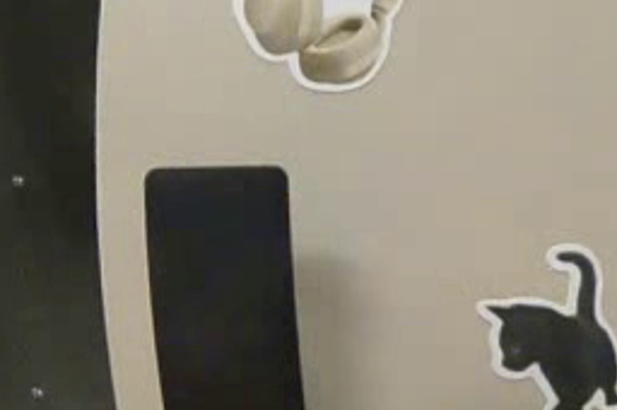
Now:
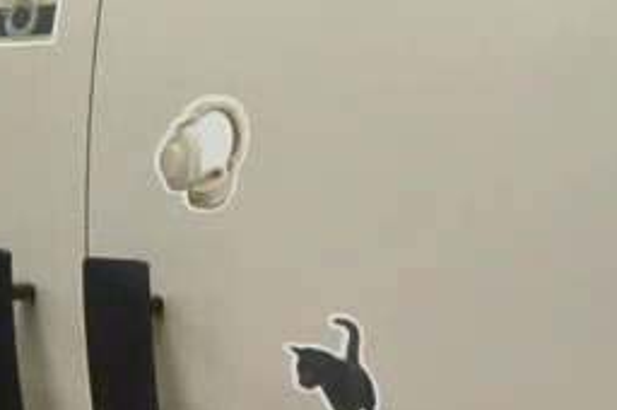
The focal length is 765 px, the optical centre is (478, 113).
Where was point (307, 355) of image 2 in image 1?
[516, 317]
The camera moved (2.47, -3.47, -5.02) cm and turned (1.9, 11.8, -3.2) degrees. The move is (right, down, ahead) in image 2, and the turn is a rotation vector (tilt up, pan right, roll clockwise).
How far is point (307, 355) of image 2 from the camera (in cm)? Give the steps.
Same point in image 1: (516, 317)
Lens distortion: too large to triangulate
Estimated depth ≈ 27.6 cm
